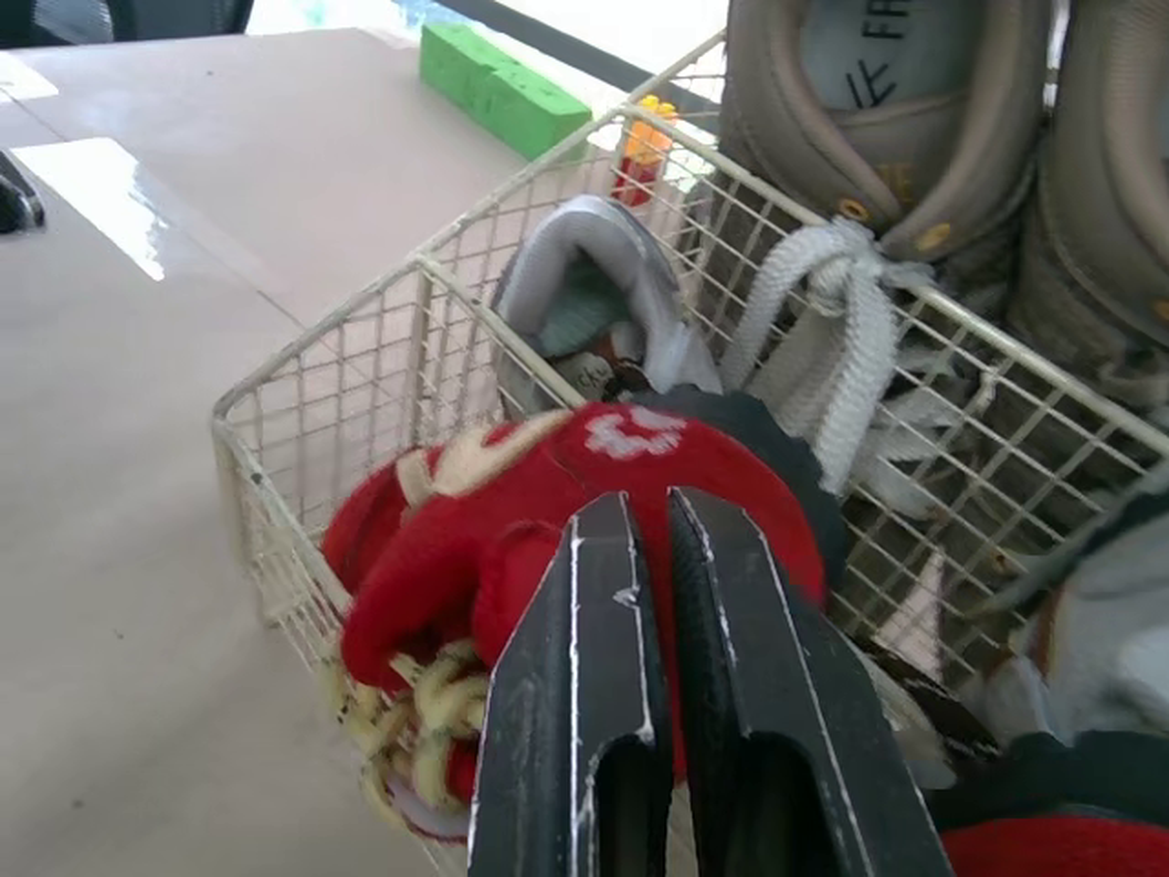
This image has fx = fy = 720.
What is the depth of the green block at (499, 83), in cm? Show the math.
True size ≈ 5.7 cm
Endpoints: (475, 119), (516, 60)
Size in pixels = √((516 - 475)² + (119 - 60)²) = 72 px
Depth = focal length × true size / size in pixels = 720 × 5.7 / 72 = 57.0 cm
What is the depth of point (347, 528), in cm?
16.7
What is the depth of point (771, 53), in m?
0.171
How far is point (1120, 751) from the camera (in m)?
0.111
